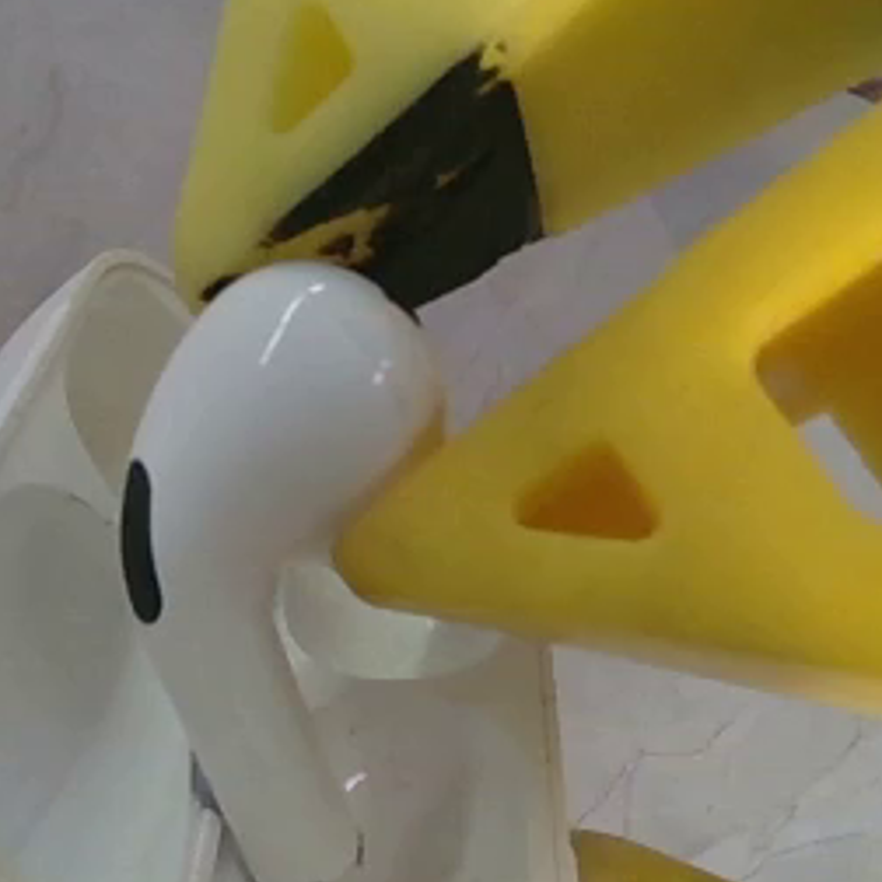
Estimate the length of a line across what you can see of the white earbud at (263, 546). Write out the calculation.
True size ≈ 2.8 cm
Edge pixels: (218, 807), (313, 262)
Size in the image = √((313 - 218)² + (807 - 262)²) = 553 px
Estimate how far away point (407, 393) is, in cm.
6.4
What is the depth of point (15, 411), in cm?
7.7
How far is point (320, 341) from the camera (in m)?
0.064
